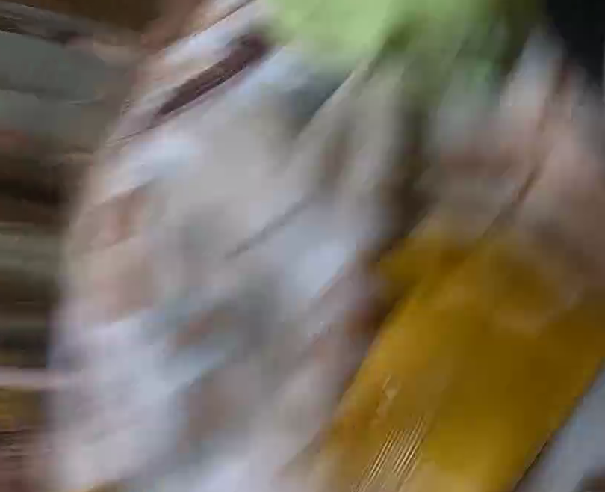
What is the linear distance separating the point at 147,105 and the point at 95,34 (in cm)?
61.7

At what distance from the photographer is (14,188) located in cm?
119.1

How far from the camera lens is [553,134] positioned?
0.394ft

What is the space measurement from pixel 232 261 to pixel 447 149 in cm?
12.2

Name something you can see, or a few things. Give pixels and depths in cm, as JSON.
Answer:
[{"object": "yellow packet", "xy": [464, 379], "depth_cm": 10.8}]

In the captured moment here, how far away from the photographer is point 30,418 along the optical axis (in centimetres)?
229.8

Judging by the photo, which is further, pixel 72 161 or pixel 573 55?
pixel 72 161

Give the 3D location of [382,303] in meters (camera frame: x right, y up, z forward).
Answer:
(0.025, -0.018, 0.142)

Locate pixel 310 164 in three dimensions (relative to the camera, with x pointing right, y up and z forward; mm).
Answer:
(3, 33, 184)

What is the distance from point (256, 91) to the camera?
25.1 centimetres

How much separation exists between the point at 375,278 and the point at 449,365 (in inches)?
1.63

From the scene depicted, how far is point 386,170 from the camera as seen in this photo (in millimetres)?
158

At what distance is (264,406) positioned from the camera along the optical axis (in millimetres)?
191

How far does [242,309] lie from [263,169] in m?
0.067

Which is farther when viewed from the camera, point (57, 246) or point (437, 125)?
point (57, 246)

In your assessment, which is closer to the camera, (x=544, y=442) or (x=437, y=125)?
(x=544, y=442)

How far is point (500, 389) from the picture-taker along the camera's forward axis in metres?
0.104

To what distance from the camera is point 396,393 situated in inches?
4.55
